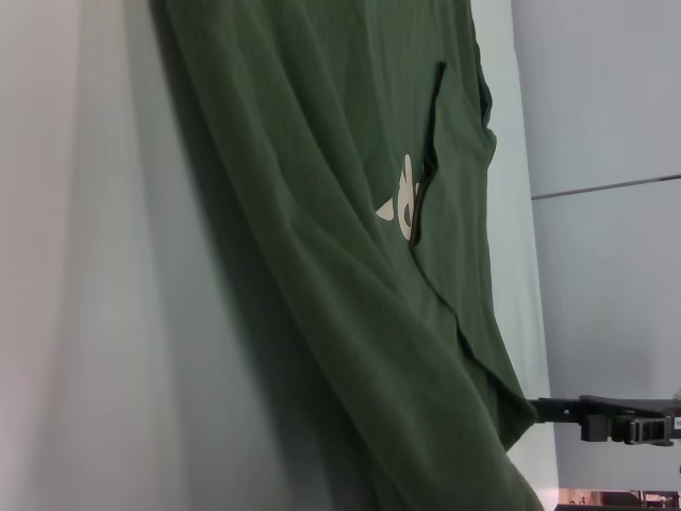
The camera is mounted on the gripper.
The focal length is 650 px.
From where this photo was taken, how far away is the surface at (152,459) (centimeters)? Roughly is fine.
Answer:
About 16 cm.
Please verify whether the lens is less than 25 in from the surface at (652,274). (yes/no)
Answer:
No.
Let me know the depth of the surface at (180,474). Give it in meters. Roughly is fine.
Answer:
About 0.17 m.
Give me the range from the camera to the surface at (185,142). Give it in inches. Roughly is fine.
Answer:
About 7 in.
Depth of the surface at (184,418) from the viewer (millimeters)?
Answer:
About 173 mm.
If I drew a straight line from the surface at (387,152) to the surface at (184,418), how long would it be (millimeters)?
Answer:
About 177 mm.
